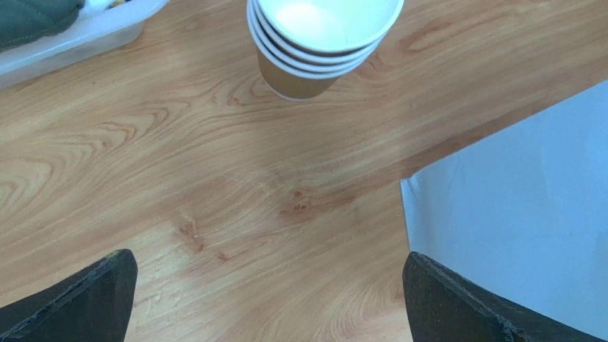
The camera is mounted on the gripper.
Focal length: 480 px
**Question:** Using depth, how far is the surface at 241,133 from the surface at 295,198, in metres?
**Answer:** about 0.069 metres

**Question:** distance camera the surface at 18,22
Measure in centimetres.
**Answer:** about 23.9 centimetres

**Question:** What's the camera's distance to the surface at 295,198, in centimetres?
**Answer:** about 38.8 centimetres

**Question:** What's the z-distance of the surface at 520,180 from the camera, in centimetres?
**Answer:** about 24.2 centimetres

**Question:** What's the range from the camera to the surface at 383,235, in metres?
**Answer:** about 0.393 metres

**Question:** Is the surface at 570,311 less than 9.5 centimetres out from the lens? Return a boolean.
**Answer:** false

